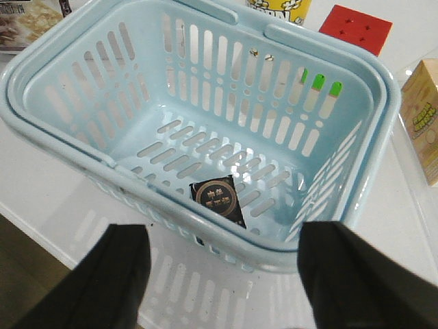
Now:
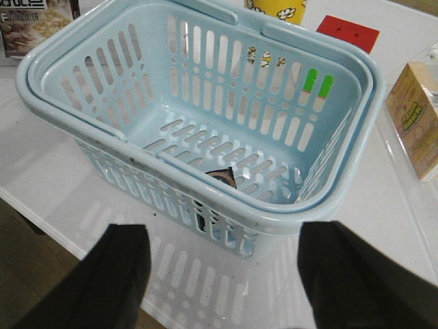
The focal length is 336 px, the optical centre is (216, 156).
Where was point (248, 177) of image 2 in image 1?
[250, 183]
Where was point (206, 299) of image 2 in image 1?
[205, 316]
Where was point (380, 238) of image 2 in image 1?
[387, 250]
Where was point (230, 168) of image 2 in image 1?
[230, 176]
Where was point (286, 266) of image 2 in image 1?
[288, 281]
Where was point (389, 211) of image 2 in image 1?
[397, 220]
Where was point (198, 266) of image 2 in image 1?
[197, 281]
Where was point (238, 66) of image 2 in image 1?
[239, 68]
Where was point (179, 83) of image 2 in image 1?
[176, 82]
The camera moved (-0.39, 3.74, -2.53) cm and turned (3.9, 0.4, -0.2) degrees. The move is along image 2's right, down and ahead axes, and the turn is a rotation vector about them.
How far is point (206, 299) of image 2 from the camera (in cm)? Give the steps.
In image 1: (205, 316)
Lens distortion: small
Without the rotation = (205, 316) rotated by (-3.9, -0.4, 0.2) degrees = (202, 345)
Disparity in y = 345 - 299 = 46 px
Pixels from centre = 345 - 156 = 189 px
Depth = (focal length · move down - pixels from centre · move ahead) / disparity = (336 · 3.74 - 189 · (-2.53)) / 46 = (1256.64 - (-478.17)) / 46 = 1734.81 / 46 = 37.7 cm
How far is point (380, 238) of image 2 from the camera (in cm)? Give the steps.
In image 1: (387, 250)
Lens distortion: small
Without the rotation = (387, 250) rotated by (-3.9, -0.4, 0.2) degrees = (387, 275)
Disparity in y = 275 - 238 = 37 px
Pixels from centre = 275 - 156 = 119 px
Depth = (focal length · move down - pixels from centre · move ahead) / disparity = (336 · 3.74 - 119 · (-2.53)) / 37 = (1256.64 - (-301.07)) / 37 = 1557.71 / 37 = 42.1 cm
